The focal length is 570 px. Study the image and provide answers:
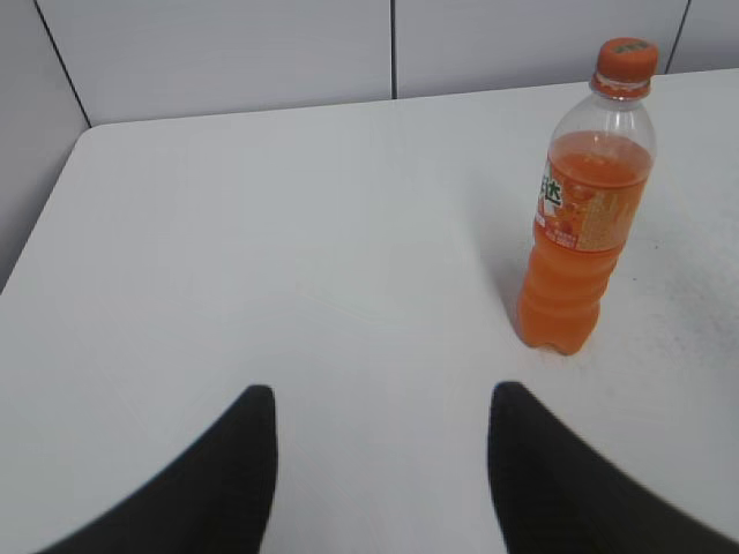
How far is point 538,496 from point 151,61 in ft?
2.35

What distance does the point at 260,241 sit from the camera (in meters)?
0.54

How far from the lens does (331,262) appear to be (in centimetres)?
51.3

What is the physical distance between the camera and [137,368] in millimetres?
436

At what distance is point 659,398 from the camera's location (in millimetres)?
400

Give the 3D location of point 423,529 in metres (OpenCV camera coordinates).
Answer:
(0.032, 0.162, 0.341)

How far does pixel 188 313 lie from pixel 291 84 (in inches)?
14.66

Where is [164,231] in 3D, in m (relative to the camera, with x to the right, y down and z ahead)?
(-0.199, -0.026, 0.555)

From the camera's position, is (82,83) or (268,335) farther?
(82,83)

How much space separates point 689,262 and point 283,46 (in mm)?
503

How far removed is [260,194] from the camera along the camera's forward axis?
0.59 meters

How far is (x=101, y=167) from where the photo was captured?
0.64 meters

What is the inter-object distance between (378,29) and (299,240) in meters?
0.32

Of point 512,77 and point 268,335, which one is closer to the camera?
point 268,335

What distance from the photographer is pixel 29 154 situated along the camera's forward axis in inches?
23.88

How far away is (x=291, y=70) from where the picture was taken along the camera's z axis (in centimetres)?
71.7
